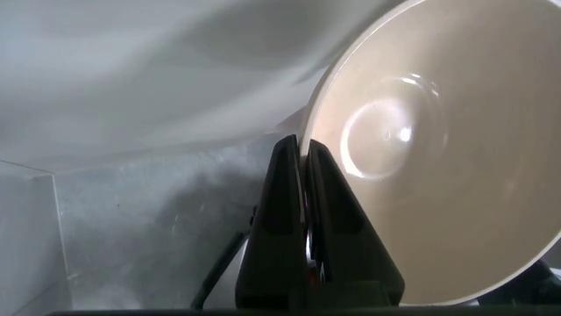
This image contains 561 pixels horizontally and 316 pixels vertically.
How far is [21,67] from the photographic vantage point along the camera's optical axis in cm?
16.5

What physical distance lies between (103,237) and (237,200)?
0.322 meters

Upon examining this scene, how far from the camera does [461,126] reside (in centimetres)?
19.6

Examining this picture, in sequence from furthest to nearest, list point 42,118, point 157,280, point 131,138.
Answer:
1. point 157,280
2. point 131,138
3. point 42,118

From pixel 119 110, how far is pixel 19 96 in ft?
0.217

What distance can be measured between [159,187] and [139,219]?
0.087m

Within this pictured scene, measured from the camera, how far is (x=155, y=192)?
70.5 cm

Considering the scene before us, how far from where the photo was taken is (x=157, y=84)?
0.694ft

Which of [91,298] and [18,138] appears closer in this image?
[18,138]

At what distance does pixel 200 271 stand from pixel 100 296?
0.222m

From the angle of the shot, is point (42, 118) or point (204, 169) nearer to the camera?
point (42, 118)

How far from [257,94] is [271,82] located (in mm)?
18

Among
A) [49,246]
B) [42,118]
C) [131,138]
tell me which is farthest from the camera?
[49,246]

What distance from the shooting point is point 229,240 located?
76.7cm

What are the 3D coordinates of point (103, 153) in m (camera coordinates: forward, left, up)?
(0.409, 0.252, 0.012)

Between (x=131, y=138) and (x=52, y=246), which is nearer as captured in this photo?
(x=131, y=138)

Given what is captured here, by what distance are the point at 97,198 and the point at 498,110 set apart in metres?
0.742

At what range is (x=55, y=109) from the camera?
22.4 cm

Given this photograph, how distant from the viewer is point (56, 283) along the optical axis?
1.900ft

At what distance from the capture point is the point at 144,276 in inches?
26.81

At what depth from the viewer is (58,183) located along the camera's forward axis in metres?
0.630

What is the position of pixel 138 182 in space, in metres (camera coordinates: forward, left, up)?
(0.691, 0.341, -0.049)

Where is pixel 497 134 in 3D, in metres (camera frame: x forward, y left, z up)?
(0.192, -0.146, 0.018)
